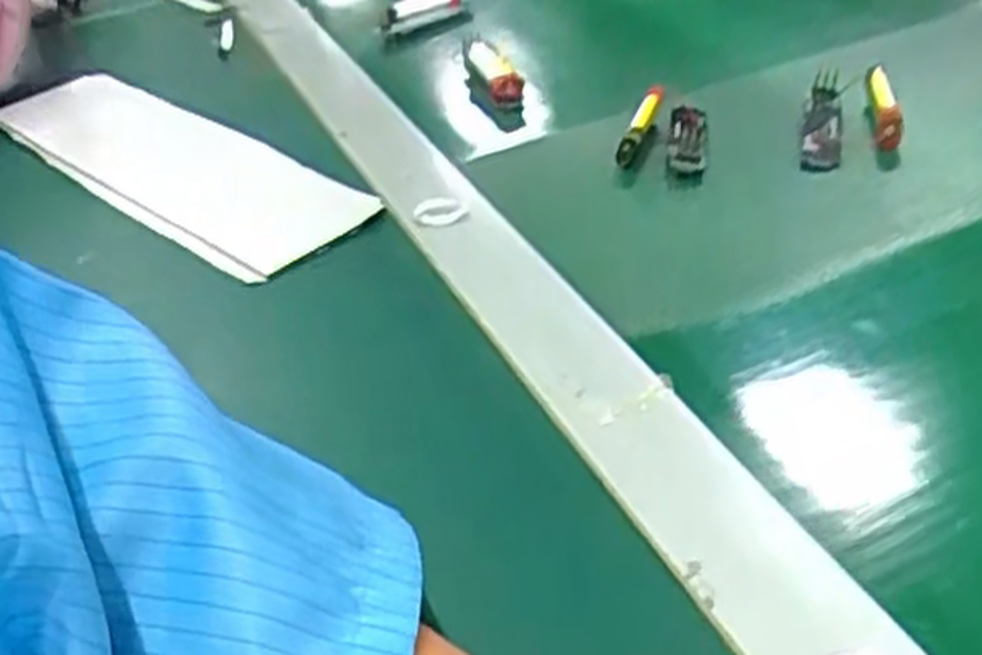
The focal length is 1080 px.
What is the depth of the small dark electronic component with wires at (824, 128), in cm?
48.9
